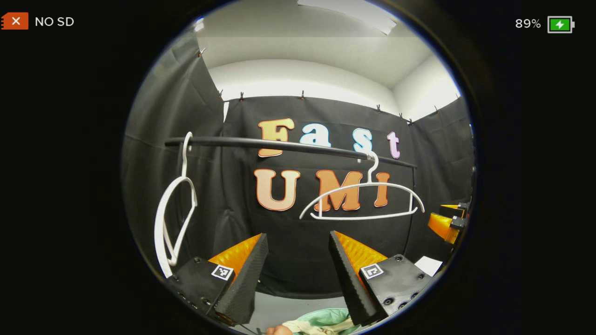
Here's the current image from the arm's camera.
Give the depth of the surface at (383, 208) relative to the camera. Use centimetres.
95.4
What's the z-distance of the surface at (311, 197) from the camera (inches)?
36.3
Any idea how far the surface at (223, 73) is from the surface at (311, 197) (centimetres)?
205.8
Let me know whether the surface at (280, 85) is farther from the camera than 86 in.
no
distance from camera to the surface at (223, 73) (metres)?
1.403
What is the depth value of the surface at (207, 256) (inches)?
27.4
